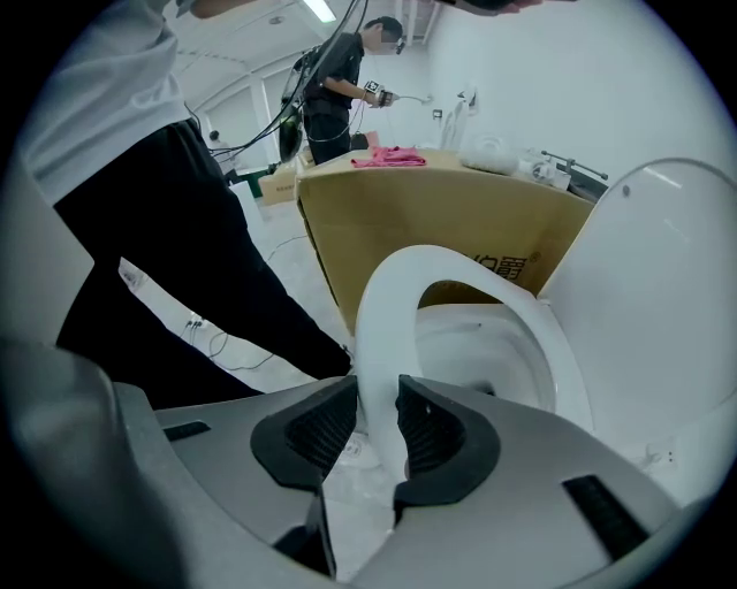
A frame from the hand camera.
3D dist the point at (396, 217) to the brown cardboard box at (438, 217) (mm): 87
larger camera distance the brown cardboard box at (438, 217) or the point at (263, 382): point at (263, 382)
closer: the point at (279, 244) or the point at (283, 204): point at (279, 244)
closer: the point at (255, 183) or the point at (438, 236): point at (438, 236)
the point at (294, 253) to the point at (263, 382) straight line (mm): 986
